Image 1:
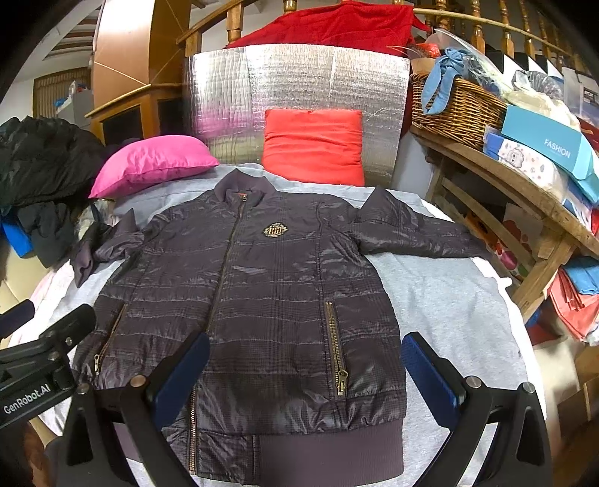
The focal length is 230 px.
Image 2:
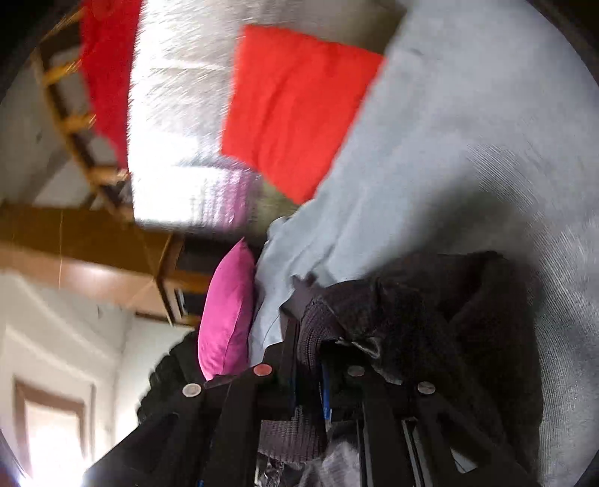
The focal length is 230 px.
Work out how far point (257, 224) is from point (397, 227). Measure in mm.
750

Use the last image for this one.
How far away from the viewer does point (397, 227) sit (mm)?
190

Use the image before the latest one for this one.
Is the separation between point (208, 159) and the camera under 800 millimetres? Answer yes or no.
Yes.

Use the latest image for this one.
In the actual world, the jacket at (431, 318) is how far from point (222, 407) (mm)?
99

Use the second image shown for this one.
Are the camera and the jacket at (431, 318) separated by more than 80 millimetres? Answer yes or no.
Yes.

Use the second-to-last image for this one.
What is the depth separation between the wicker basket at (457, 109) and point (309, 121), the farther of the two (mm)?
366

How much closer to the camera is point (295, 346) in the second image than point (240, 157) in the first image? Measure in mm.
929

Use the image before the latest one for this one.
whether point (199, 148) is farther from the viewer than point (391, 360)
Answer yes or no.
Yes.

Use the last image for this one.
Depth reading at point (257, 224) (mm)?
883

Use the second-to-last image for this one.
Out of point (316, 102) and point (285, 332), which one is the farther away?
point (316, 102)

